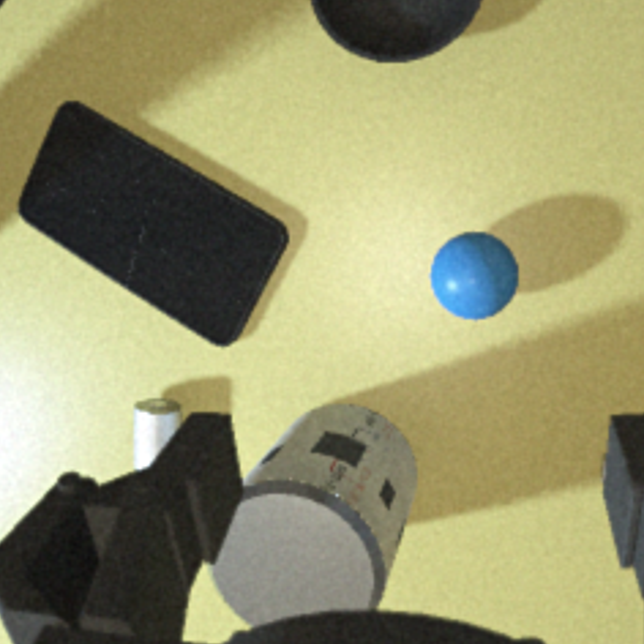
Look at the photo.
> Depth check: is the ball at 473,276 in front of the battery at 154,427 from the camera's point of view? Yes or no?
yes
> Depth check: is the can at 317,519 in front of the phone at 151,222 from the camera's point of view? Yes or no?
yes
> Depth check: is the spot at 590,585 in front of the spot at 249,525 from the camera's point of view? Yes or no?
no
